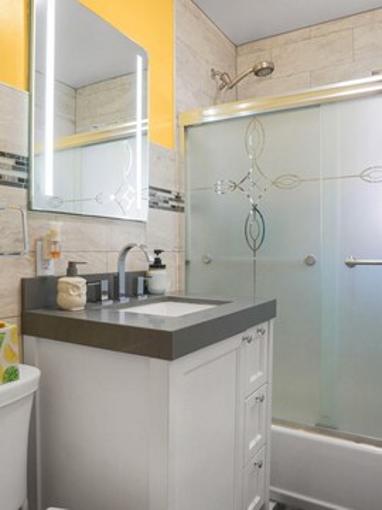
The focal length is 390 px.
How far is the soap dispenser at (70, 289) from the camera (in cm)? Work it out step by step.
Opposite edges: (72, 260), (71, 311)
Real size ≈ 16.7 cm
Apparent size = √((72 − 71)² + (311 − 260)²) = 51 px
Depth = focal length × real size / apparent size = 390 × 16.7 / 51 = 127.7 cm
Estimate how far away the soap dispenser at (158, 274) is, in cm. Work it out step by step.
Opposite edges: (156, 249), (159, 294)
Real size ≈ 20.5 cm
Apparent size = √((159 − 156)² + (294 − 249)²) = 45 px
Depth = focal length × real size / apparent size = 390 × 20.5 / 45 = 177.7 cm
